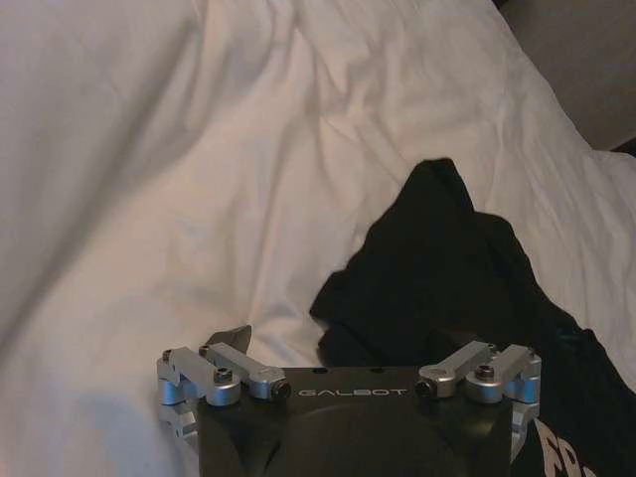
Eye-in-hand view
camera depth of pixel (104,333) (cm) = 17
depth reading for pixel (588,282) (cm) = 58
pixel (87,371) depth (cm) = 16
